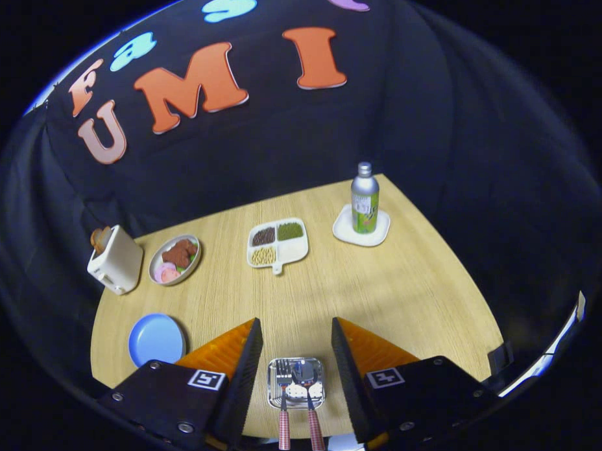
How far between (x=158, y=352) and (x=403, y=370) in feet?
1.697

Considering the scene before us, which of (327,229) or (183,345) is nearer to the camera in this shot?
(183,345)

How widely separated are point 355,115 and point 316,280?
570 mm

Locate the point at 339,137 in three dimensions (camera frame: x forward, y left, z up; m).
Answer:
(0.630, -0.126, 0.328)

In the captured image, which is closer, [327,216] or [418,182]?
[327,216]

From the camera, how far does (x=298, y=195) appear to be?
724 mm

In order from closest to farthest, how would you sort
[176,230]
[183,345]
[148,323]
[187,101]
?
1. [183,345]
2. [148,323]
3. [187,101]
4. [176,230]

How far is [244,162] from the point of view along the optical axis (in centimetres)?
67.1

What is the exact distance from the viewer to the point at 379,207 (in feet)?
1.912

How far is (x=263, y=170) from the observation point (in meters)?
0.699

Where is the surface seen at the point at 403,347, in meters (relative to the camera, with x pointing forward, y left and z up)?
(0.269, -0.176, -0.232)

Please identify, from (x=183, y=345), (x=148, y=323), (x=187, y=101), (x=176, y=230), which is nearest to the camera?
(x=183, y=345)

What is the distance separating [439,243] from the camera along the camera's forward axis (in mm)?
432

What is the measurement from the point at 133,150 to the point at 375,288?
3.004 ft

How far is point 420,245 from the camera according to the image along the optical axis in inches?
17.26

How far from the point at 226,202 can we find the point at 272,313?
553mm

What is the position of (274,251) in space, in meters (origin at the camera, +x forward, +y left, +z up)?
(0.503, 0.065, -0.070)

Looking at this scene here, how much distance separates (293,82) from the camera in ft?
1.594

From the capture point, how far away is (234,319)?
0.382m

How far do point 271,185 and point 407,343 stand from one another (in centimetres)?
67.5

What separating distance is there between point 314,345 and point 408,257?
0.287 meters

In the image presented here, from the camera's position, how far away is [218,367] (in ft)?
0.239

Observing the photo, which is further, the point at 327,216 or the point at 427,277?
the point at 327,216
